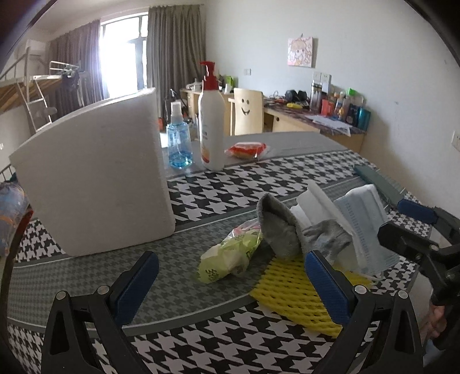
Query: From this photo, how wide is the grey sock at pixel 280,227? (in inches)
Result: 1.4 in, roughly.
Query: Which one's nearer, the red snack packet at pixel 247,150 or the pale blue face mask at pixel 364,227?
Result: That would be the pale blue face mask.
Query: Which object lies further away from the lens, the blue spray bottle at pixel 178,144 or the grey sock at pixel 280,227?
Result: Probably the blue spray bottle.
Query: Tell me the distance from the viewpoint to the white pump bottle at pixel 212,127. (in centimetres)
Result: Looks like 27.6 cm.
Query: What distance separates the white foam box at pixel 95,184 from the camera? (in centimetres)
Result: That's 12.5 cm.
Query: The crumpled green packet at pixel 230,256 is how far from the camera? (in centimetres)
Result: About 14.6 cm.
